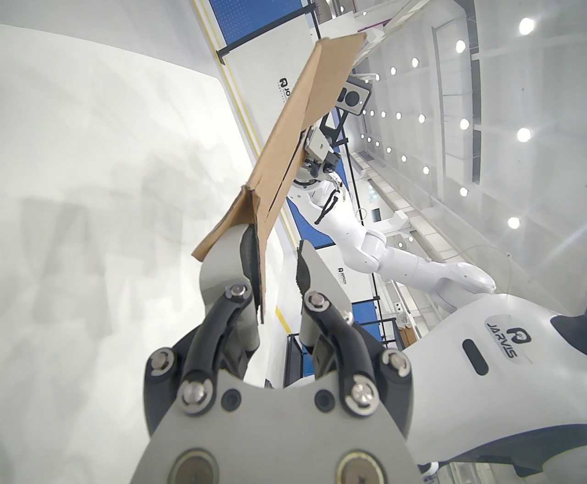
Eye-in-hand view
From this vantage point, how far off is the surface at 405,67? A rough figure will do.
Close to 4.43 meters.
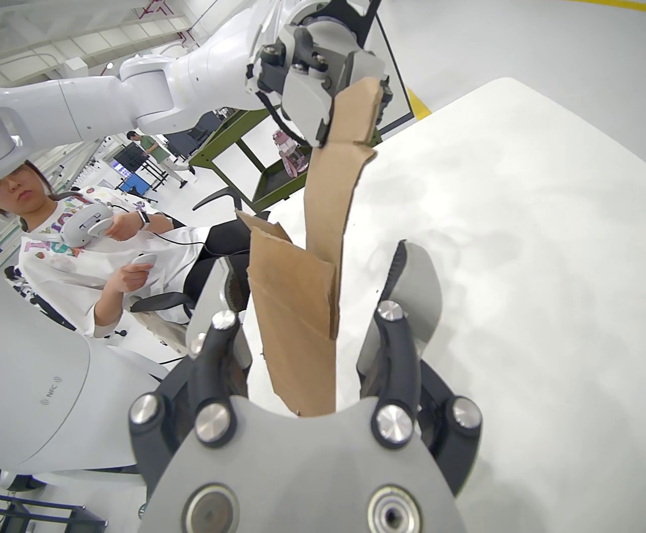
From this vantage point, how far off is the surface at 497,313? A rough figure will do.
Close to 0.23 meters.
